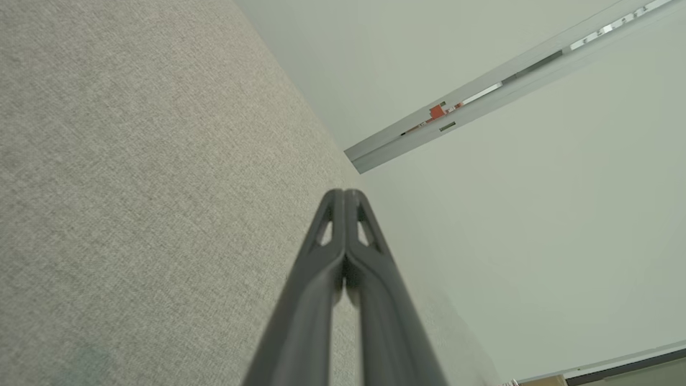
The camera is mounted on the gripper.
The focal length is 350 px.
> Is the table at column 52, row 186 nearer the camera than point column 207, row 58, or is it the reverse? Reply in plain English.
Weighing the table at column 52, row 186 against point column 207, row 58 for camera distance, the nearer is the table at column 52, row 186.
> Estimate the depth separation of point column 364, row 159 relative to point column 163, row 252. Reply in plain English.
Relative to point column 163, row 252, point column 364, row 159 is further back by 25.3 inches.
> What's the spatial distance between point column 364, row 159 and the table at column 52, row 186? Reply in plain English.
Point column 364, row 159 and the table at column 52, row 186 sit about 27.7 inches from each other.
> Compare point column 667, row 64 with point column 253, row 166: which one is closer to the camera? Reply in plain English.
Between point column 667, row 64 and point column 253, row 166, the one more in the foreground is point column 253, row 166.
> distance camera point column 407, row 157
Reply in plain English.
Point column 407, row 157 appears at a camera distance of 31.9 inches.
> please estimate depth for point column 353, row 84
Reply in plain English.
Point column 353, row 84 has a depth from the camera of 28.8 inches.
